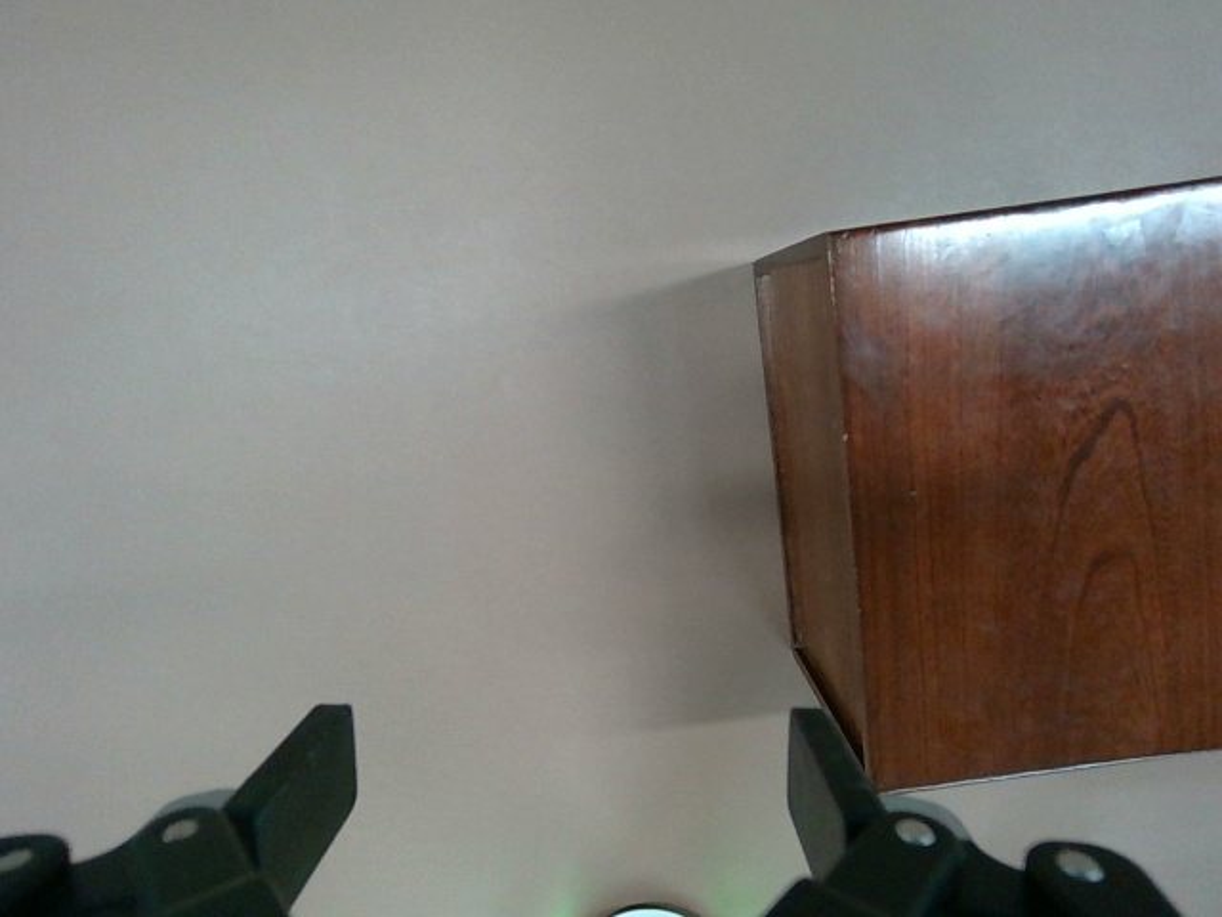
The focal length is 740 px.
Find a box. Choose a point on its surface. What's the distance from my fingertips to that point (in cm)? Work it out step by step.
Where the fingertips would meet: at (570, 746), depth ≈ 16.4 cm
Box: at (1032, 497), depth ≈ 42.6 cm
Forward = object depth − fingertip depth = 42.6 − 16.4 = 26.2 cm
Right of the fingertips ≈ 25.1 cm
Down from the fingertips ≈ -4.4 cm
Straight-line distance = √(forward² + right² + down²) = √(26.2² + 25.1² + (-4.4)²) = 36.5 cm
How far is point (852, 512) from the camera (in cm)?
42.8
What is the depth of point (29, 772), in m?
0.685
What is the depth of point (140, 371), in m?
0.617
